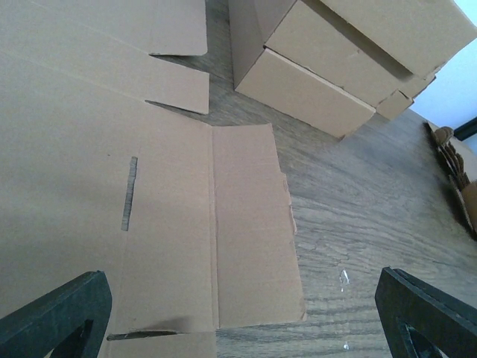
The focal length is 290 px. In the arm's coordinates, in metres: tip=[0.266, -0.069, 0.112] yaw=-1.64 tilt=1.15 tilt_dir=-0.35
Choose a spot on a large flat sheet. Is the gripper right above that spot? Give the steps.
Large flat sheet: pixel (89, 150)
Where the gripper would land: (152, 332)
Gap right in the image ~ -0.063 m
Gap up in the image ~ 0.110 m
Image right, in the arm's axes = (cos(yaw), sin(yaw)) = (cos(-1.64), sin(-1.64)) = (-0.069, -0.998)
Image up, in the arm's axes = (-sin(yaw), cos(yaw)) = (0.998, -0.069)
Move = gap right * image right + gap up * image up = -0.063 * (-0.069, -0.998) + 0.110 * (0.998, -0.069) = (0.114, 0.055) m
Goal = tip + move = (0.266, -0.069) + (0.114, 0.055) = (0.380, -0.014) m
Length of the move = sqrt(0.114**2 + 0.055**2) = 0.127 m
Lined up (within 0.02 m)? 0.127 >= 0.02, so no
